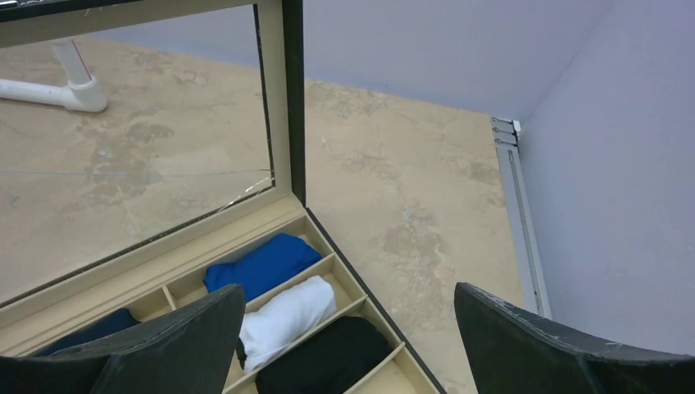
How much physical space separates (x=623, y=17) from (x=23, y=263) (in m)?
0.759

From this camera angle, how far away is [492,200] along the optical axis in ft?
1.740

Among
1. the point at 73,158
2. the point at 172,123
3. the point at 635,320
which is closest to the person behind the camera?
the point at 635,320

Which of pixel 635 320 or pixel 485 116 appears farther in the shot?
pixel 485 116

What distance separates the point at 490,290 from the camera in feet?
1.459

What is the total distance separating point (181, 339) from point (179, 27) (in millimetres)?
643

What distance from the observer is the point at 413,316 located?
0.411 meters

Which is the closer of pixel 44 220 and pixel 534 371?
pixel 534 371

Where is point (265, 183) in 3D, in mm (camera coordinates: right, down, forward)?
(-100, -20, 403)

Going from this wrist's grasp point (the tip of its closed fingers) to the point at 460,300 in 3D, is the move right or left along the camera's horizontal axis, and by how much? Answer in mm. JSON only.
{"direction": "right", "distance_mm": 44}

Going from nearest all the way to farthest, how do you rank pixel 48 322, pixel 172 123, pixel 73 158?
pixel 48 322 < pixel 73 158 < pixel 172 123

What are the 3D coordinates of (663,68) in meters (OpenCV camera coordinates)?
(0.328, -0.140, 0.372)

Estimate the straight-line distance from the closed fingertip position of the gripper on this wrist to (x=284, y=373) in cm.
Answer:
20.8

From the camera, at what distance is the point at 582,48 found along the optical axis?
51.6cm

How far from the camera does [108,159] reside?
18.46 inches

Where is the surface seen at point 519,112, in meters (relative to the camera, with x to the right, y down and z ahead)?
(0.300, -0.162, 0.642)

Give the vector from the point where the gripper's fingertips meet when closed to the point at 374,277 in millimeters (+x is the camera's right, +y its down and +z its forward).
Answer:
(28, 56, 285)

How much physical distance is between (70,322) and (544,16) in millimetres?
673

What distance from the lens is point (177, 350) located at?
0.287 ft

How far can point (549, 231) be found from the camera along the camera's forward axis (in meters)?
0.516

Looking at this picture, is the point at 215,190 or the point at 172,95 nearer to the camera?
the point at 215,190

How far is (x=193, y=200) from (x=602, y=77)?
0.557 meters

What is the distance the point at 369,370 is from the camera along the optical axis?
32.5 centimetres

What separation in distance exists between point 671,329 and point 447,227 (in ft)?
0.809

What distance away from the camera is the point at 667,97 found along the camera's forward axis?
0.361 metres

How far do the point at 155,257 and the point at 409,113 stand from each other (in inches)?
17.55

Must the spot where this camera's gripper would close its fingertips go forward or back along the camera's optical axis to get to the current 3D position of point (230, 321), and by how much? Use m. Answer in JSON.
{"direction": "back", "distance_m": 0.020}
